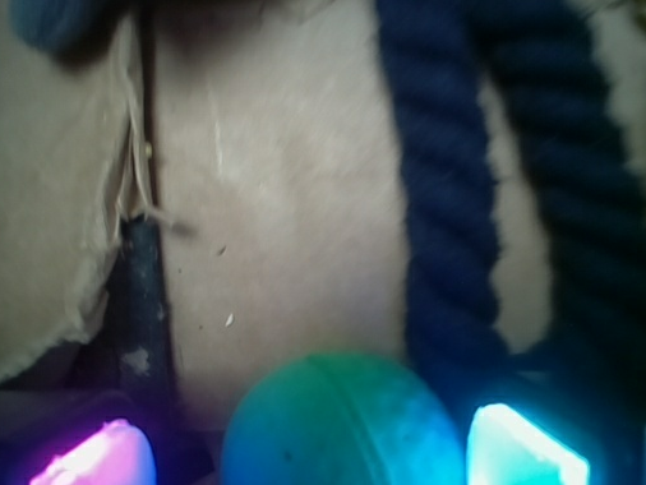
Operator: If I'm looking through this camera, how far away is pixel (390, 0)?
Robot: Pixel (390, 0) sits about 7.5 centimetres away.
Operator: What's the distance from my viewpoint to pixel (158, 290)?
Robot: That's 8.7 centimetres.
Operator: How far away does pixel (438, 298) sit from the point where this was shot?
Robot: About 7.6 centimetres.
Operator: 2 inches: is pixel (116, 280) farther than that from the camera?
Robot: yes
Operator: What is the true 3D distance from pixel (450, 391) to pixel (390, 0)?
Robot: ~6.9 centimetres
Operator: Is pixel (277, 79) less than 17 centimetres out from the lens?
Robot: yes
